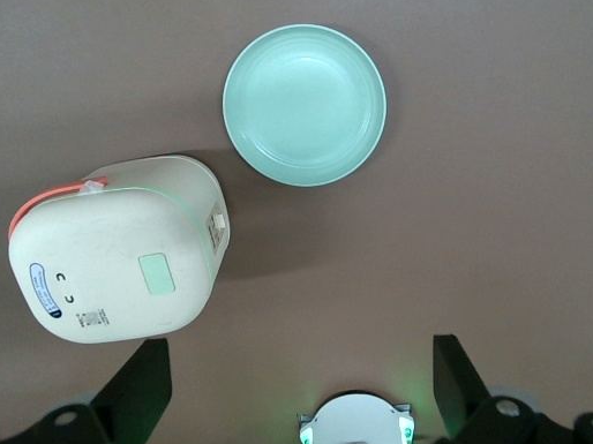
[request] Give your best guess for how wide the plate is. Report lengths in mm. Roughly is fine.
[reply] 199mm
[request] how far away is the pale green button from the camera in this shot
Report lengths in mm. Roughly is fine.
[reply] 430mm
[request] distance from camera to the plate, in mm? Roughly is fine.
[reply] 553mm
